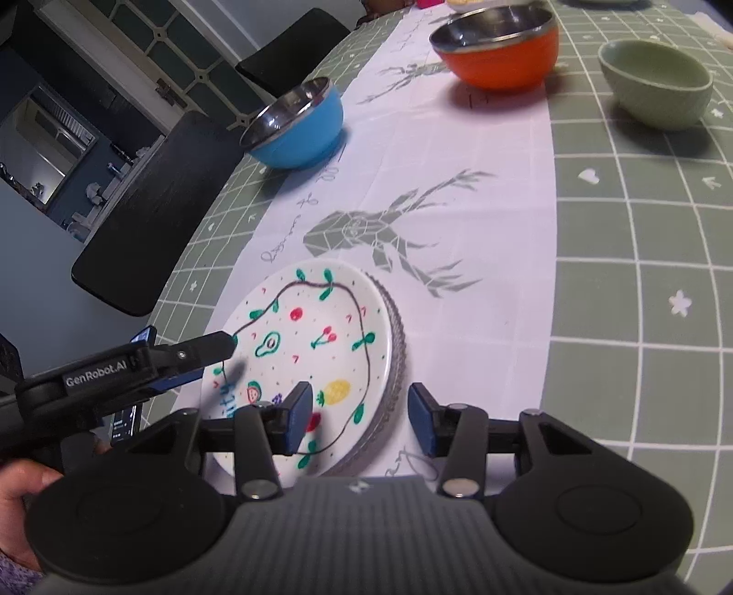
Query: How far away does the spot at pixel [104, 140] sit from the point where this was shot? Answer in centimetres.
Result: 161.8 centimetres.
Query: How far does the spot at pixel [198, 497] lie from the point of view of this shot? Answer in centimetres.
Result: 5.0 centimetres.
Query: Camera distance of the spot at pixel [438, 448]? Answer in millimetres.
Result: 93 millimetres.
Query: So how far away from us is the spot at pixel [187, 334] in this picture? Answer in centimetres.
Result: 33.4 centimetres.
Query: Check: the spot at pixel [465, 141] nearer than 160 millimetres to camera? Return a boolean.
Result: False
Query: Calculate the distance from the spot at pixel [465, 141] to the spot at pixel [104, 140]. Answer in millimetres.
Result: 2480 millimetres.
